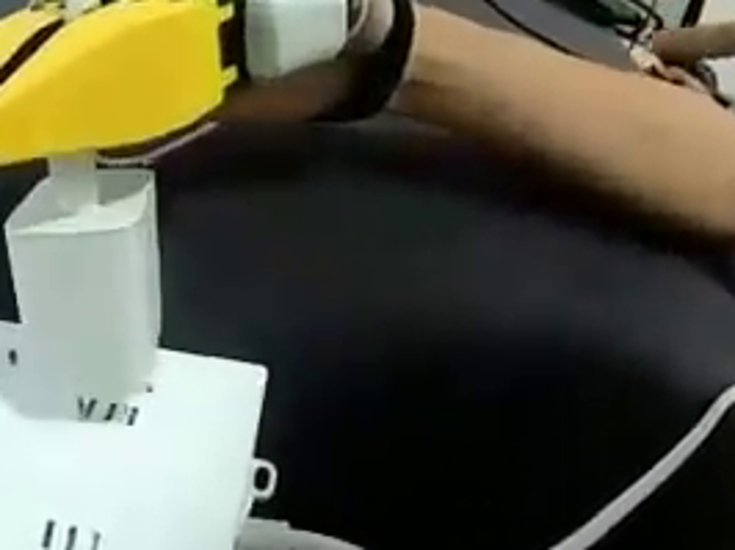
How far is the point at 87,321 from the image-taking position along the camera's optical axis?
0.413 ft

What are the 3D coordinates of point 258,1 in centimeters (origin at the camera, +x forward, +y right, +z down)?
(12.5, -2.2, -6.5)

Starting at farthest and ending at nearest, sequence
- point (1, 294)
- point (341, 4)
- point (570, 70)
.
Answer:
1. point (570, 70)
2. point (1, 294)
3. point (341, 4)

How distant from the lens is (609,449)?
22.1 centimetres

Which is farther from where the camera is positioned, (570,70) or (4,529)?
(570,70)

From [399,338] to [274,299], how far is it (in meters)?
0.052

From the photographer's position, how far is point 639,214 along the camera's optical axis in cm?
32.3

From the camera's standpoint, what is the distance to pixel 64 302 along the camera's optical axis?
0.122 metres

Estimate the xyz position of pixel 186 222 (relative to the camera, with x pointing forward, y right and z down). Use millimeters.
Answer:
(249, -79, -24)

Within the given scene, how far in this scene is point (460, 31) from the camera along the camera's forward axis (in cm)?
25.5

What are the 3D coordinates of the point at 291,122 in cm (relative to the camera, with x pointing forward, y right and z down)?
(31.9, -3.9, -8.6)

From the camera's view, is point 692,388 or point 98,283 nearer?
point 98,283

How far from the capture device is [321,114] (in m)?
0.242

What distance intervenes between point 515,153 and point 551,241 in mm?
49

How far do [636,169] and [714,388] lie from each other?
0.117 m

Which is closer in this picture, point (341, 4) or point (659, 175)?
point (341, 4)

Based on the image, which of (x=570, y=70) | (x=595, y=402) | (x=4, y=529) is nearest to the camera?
(x=4, y=529)

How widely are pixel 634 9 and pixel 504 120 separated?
59.3 cm

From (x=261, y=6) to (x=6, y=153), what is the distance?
0.067 meters

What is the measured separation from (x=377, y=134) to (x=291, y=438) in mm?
196

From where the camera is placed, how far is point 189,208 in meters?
0.256

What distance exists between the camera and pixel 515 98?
26.5 cm

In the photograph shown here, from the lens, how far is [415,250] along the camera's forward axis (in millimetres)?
269
